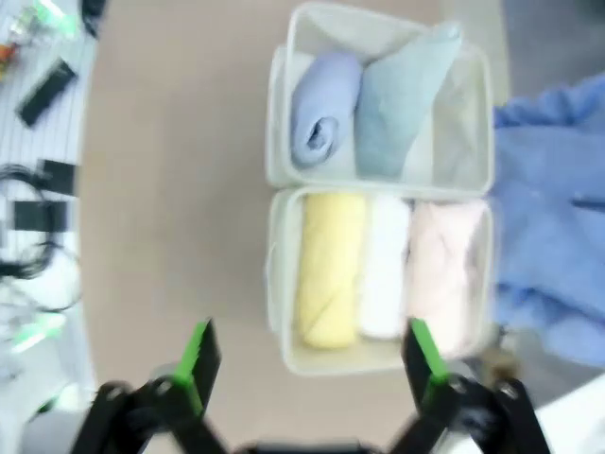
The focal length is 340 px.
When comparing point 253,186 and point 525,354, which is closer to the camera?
point 253,186

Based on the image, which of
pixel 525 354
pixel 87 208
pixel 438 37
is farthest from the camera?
pixel 525 354

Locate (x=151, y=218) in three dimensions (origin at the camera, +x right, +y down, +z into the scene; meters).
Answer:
(-0.217, -0.023, 0.459)

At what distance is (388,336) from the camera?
1.532ft

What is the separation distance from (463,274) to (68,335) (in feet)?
2.41

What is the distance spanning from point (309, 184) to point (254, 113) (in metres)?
0.18

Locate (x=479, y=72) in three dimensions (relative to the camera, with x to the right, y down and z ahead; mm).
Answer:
(253, -233, 408)

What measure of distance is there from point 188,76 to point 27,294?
55.7cm

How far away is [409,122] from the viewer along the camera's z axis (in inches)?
16.23

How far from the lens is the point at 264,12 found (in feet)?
1.50

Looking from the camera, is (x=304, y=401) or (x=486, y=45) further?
(x=486, y=45)

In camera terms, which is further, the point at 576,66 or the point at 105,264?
the point at 576,66

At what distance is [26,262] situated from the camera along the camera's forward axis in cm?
53.9

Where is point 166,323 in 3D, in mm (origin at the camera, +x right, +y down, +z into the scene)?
(-205, 134, 478)

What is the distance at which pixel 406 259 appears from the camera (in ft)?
1.50

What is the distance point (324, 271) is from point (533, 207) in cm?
35.8

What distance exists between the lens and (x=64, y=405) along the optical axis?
1.885 ft

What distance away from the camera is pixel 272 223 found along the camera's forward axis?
0.47 metres

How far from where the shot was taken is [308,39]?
41.7 centimetres

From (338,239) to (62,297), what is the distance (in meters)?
0.57

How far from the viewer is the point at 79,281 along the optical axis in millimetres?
444

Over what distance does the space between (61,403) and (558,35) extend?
3155 millimetres

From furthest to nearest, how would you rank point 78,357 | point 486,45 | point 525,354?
point 525,354 → point 486,45 → point 78,357
